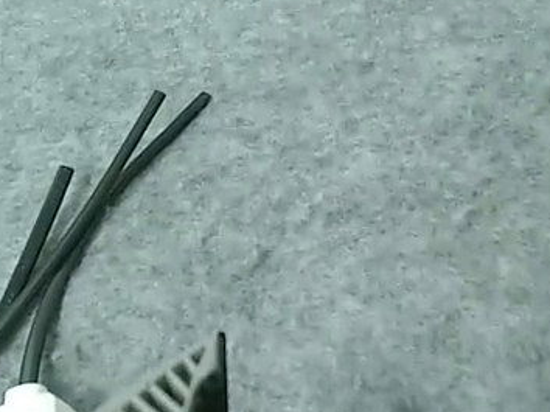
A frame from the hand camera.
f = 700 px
[INFO] camera-to-point at (327, 8) distance: 26.9 cm
[INFO] estimated 3D distance, the point at (353, 150) to the point at (45, 274): 10.4 cm
[INFO] camera depth of the point at (17, 293): 22.0 cm
[INFO] distance from the point at (241, 90) to the point at (327, 8): 4.9 cm
[INFO] farther from viewpoint the point at (269, 39) vs the point at (286, 313): The point at (269, 39)
